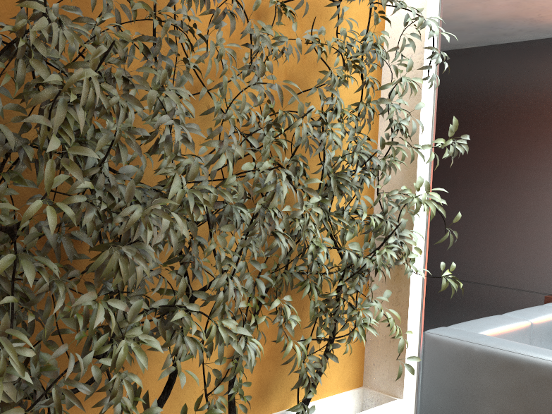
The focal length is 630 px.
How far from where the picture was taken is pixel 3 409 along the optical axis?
1776 millimetres

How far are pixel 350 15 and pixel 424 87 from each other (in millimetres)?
528

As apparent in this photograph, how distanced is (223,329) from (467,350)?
1883mm

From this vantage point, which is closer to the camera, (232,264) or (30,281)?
(30,281)

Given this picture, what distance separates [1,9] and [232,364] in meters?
1.43

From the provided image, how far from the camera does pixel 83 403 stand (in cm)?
218

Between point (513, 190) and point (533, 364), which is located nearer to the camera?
point (533, 364)

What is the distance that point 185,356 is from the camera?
2.11 m

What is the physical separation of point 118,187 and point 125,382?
1.84 ft

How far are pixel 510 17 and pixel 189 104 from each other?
4.10 m

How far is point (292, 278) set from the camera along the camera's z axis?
280 centimetres

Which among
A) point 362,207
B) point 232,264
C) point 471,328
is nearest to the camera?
point 232,264

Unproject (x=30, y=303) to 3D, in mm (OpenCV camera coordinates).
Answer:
(-617, 243, 1575)

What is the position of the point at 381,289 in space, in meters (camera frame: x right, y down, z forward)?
(0.55, 0.43, 3.30)

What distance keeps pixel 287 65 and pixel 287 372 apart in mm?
1414

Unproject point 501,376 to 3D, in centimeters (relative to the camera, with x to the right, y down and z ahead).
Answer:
(117, 88, 331)

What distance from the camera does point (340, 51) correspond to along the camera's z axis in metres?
2.78

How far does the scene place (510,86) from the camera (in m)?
6.11

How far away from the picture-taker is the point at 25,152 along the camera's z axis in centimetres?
169

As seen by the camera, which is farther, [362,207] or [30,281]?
[362,207]

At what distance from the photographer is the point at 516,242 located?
19.8ft

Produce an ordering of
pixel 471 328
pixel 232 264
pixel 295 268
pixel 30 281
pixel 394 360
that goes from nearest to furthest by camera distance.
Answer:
pixel 30 281 → pixel 232 264 → pixel 295 268 → pixel 394 360 → pixel 471 328

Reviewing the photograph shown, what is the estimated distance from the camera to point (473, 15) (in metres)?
5.28
